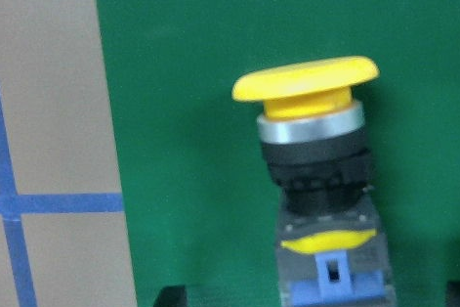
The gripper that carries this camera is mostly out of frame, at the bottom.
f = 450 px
The distance from the gripper fingertips to the yellow button at (313,88) is what? -> 80 mm
